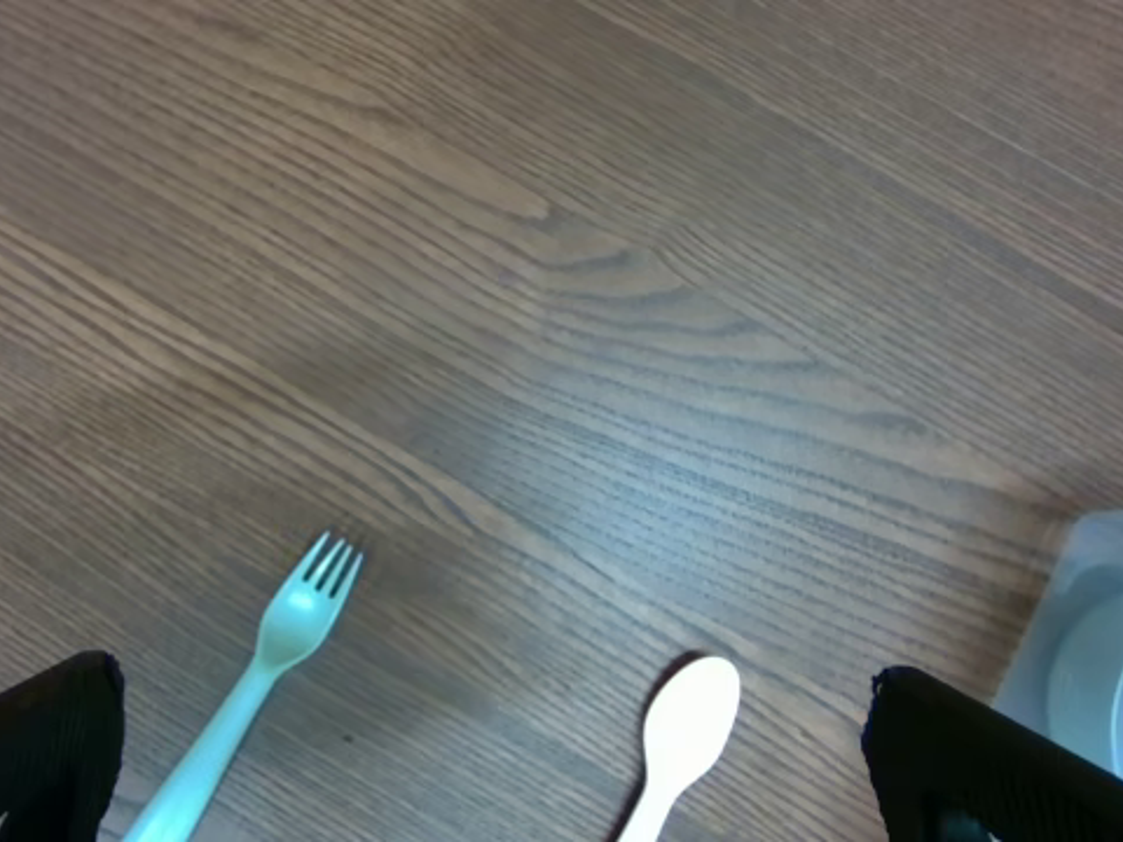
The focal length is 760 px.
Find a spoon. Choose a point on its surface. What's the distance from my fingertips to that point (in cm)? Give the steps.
Where the fingertips would meet: at (492, 692), depth ≈ 9.5 cm
Spoon: at (693, 709), depth ≈ 30.5 cm
Ahead = object depth - fingertip depth = 30.5 - 9.5 = 21.0 cm
Right of the fingertips ≈ 7.9 cm
Down from the fingertips ≈ 8.1 cm
Distance = sqrt(ahead^2 + right^2 + down^2) = sqrt(21.0^2 + 7.9^2 + 8.1^2) = 23.9 cm
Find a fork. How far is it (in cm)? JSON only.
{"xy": [307, 604], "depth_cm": 29.7}
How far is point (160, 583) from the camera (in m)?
0.30
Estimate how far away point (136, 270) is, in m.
0.31
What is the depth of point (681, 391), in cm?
32.1
